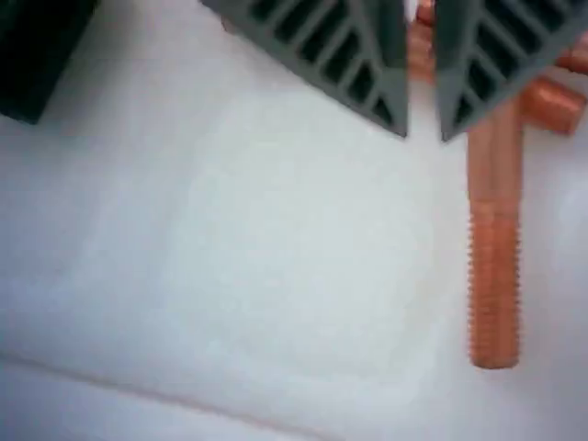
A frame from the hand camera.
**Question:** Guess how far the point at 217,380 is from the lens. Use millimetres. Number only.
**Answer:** 207

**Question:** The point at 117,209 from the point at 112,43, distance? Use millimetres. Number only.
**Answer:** 74

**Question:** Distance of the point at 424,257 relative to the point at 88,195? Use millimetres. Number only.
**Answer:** 160

